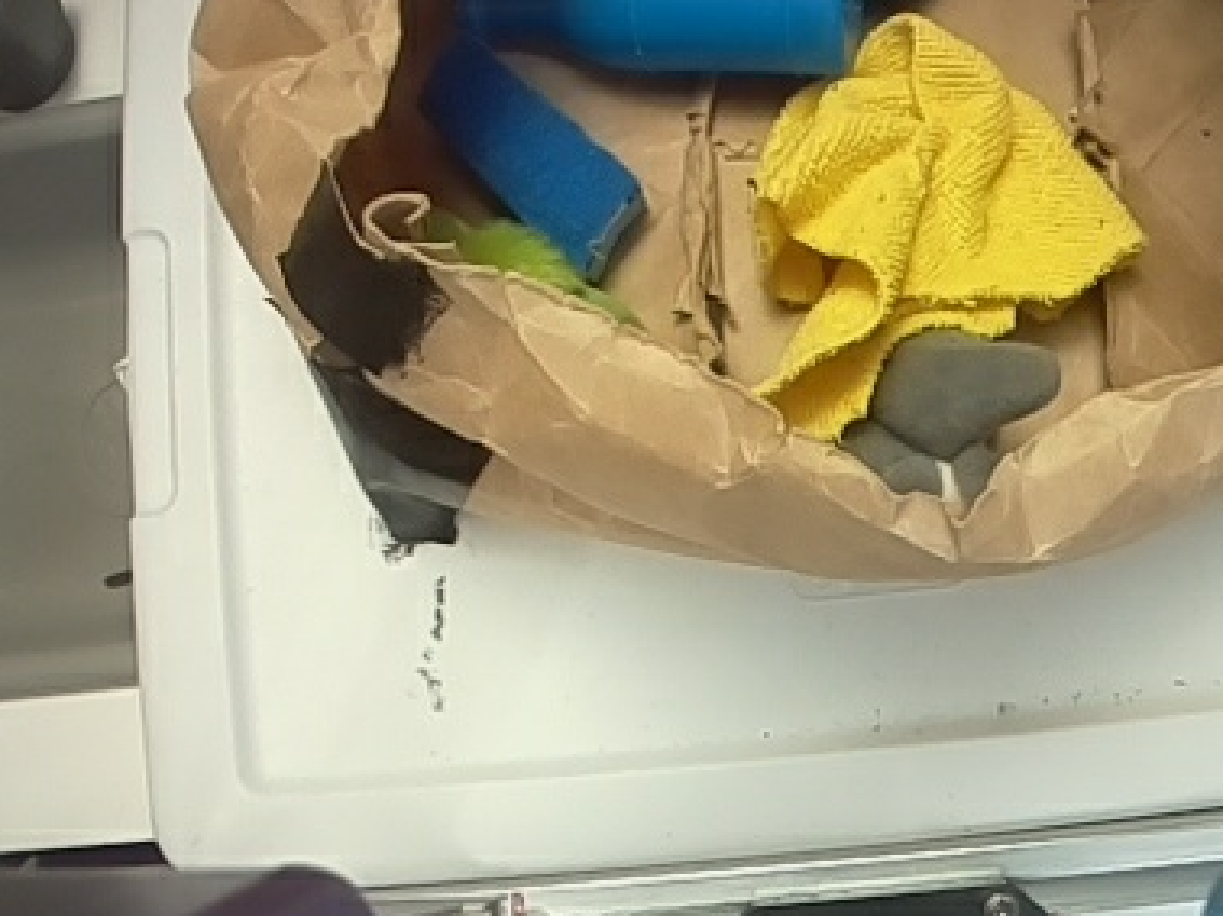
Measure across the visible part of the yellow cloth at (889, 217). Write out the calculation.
Real size ~ 8.5 cm
Endpoints: (770, 293), (1052, 115)
Size in pixels = sqrt((1052 - 770)**2 + (293 - 115)**2) = 333 px
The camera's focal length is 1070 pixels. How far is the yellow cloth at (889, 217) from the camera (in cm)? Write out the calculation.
Distance from the camera = focal length * real size / size in pixels = 1070 * 8.5 / 333 = 27.3 cm
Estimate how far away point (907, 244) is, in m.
0.249
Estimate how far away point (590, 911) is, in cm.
28.1
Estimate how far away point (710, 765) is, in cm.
28.3
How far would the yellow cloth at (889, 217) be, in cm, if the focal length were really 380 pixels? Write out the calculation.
Distance from the camera = focal length * real size / size in pixels = 380 * 8.5 / 333 = 9.7 cm
